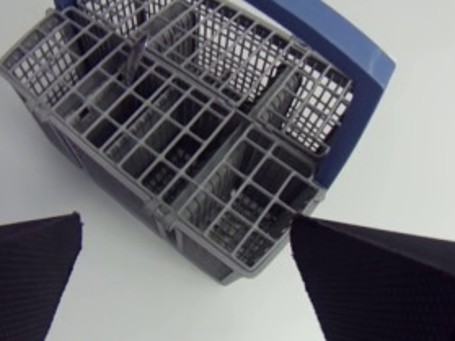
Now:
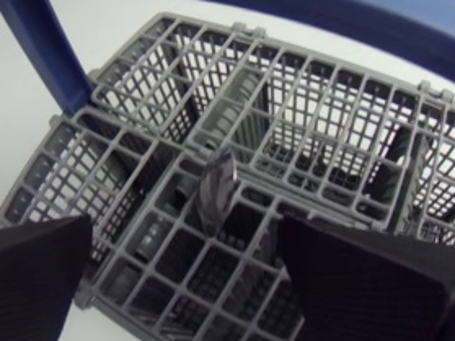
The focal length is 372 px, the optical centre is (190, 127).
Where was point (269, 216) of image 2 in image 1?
[167, 84]
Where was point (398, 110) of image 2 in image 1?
[269, 46]
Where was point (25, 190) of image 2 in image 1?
[20, 50]
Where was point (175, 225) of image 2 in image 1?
[110, 79]
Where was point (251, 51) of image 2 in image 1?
out of view
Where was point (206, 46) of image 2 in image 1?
out of view
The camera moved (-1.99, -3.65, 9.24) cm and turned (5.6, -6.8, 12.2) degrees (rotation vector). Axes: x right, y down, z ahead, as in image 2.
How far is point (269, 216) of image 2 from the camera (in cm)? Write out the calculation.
In image 1: (167, 84)
Lens distortion: small
With the camera's turn undone = (167, 84) rotated by (-5.6, 6.8, -12.2) degrees = (206, 121)
Disparity in y = 121 - 216 = -95 px
Pixels from centre = 121 - 127 = -6 px
Depth = (focal length * move down - pixels from centre * move ahead) / disparity = (372 * (-3.65) - (-6) * 9.24) / (-95) = (-1357.8 - (-55.44)) / (-95) = -1302.36 / (-95) = 13.7 cm
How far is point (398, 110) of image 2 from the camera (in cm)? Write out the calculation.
In image 1: (269, 46)
Lens distortion: too large to triangulate
Depth: about 15.1 cm
